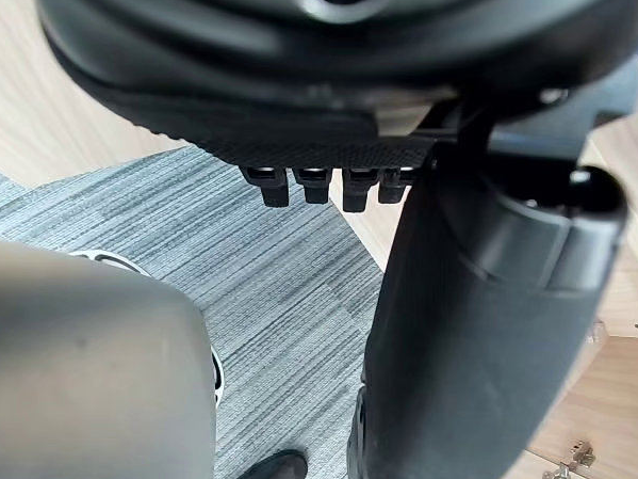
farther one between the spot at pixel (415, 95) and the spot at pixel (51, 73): The spot at pixel (51, 73).
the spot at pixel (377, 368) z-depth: 67 millimeters.
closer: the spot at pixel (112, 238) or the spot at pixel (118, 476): The spot at pixel (118, 476).
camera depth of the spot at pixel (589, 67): 43 millimeters.
